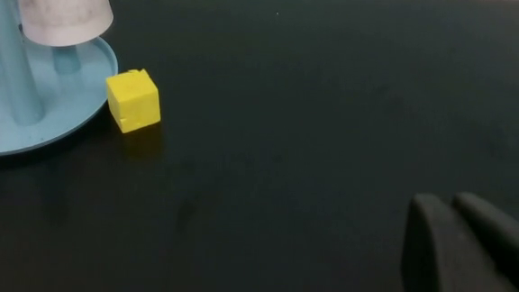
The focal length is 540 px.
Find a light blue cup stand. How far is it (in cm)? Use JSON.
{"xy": [17, 94], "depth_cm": 37.6}
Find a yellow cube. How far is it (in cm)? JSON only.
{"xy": [132, 89], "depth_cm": 38.7}
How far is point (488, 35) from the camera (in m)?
0.495
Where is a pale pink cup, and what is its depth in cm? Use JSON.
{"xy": [63, 1], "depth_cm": 37.0}
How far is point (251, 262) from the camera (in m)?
0.315
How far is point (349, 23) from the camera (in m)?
0.505
